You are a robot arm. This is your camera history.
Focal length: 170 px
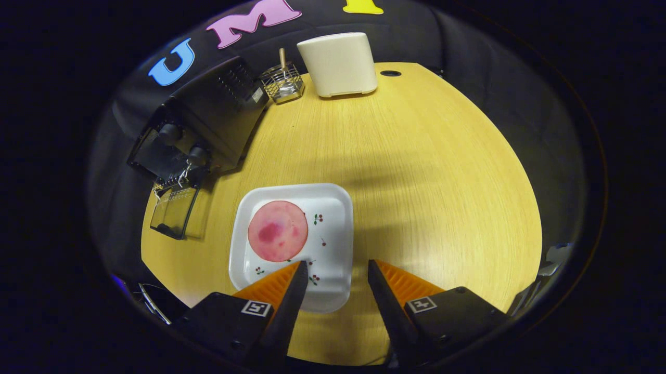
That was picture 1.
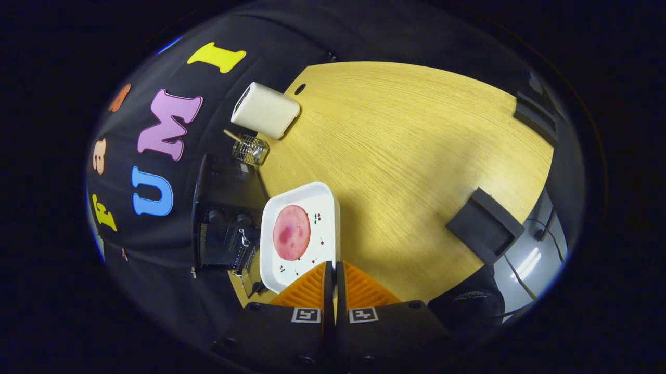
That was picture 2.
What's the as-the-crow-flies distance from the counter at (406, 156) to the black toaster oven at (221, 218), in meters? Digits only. 0.364
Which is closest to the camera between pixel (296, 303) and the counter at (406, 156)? pixel (296, 303)
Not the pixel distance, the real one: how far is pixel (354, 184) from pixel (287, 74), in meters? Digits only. 0.820
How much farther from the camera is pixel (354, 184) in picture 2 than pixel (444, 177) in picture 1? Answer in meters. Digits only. 0.085
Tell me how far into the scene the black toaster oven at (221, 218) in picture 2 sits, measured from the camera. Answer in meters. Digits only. 0.295
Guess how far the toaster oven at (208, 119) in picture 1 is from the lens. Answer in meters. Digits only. 0.177
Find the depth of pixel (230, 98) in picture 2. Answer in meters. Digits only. 0.560
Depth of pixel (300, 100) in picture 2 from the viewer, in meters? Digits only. 0.448
